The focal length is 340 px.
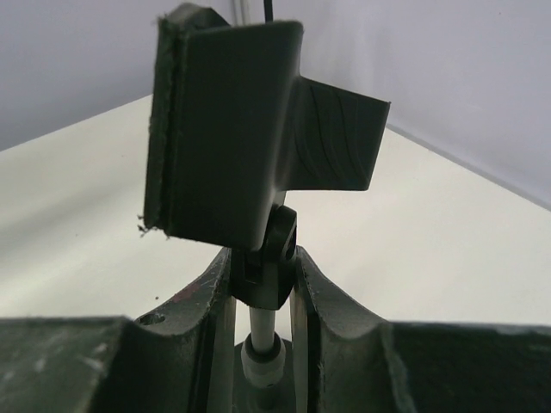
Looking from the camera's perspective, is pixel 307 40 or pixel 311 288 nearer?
pixel 311 288

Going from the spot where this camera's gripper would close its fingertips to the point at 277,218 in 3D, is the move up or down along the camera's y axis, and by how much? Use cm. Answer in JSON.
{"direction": "up", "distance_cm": 1.7}

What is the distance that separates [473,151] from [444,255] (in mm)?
210

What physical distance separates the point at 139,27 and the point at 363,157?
2.401 ft

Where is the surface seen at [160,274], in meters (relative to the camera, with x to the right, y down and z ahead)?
(-0.132, 0.074, 0.387)

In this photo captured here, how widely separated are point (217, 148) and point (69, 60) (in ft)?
2.356

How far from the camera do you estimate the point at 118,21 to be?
645 millimetres

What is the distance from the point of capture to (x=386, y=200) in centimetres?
44.8

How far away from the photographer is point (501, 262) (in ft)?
1.218

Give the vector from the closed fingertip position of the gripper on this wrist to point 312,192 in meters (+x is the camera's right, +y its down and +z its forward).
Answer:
(0.055, -0.044, 0.322)

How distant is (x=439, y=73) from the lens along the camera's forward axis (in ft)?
1.589

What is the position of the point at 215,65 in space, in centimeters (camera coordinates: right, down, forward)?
(-1.3, -3.2, 7.5)

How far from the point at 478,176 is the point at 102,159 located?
0.573 m

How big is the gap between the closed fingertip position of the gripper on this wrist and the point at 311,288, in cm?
5.4

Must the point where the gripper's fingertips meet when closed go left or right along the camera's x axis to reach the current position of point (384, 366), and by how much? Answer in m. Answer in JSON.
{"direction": "right", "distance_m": 0.017}

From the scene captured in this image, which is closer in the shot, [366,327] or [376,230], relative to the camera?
[366,327]

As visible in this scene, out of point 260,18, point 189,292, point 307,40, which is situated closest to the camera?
point 189,292

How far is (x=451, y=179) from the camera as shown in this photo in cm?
46.8

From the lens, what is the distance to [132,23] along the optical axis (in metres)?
0.662

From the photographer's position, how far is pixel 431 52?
47.9 cm

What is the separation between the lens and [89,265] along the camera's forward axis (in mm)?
402

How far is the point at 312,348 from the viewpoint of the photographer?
78 mm

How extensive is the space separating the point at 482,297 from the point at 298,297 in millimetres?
312

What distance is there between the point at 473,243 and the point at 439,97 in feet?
0.777

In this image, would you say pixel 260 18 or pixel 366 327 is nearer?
pixel 366 327

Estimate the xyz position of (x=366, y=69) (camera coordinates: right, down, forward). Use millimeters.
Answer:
(159, -245, 586)

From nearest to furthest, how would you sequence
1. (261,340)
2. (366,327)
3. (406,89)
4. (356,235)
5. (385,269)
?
(366,327), (261,340), (385,269), (356,235), (406,89)
